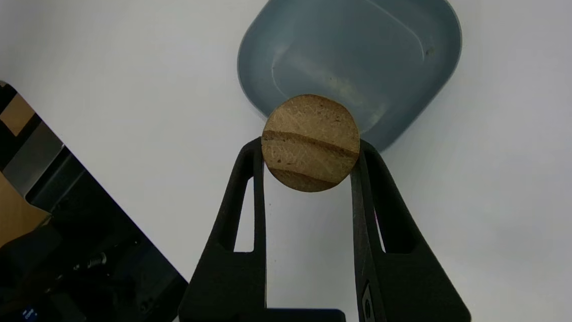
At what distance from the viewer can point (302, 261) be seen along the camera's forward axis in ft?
0.815

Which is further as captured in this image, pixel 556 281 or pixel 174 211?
pixel 174 211

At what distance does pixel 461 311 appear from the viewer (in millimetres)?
63

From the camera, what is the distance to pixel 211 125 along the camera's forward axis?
0.891ft

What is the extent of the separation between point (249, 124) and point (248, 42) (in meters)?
0.063

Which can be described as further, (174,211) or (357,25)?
(174,211)

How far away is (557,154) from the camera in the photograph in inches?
8.61

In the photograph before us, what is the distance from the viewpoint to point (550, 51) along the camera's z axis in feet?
0.734

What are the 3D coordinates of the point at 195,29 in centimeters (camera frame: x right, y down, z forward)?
(-7.8, -11.3, 28.1)

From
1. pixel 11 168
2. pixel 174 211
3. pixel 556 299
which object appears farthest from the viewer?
pixel 11 168

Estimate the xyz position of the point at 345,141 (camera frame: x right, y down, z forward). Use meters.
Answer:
(0.019, -0.006, 0.105)

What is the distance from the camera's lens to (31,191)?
428mm

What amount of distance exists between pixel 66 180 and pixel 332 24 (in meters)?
0.386

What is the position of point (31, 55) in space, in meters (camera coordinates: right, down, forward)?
(-0.255, -0.105, 0.318)

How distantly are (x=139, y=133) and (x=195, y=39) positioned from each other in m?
0.095

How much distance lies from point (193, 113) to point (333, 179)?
0.200 metres

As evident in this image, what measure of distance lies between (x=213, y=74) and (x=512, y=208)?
24.2cm

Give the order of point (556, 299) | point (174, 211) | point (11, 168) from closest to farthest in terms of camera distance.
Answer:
point (556, 299) → point (174, 211) → point (11, 168)

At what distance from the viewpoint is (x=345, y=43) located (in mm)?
249

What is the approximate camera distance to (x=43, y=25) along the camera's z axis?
318 millimetres

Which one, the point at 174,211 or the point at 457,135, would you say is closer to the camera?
the point at 457,135

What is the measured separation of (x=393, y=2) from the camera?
0.780ft

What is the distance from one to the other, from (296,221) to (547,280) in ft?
0.552
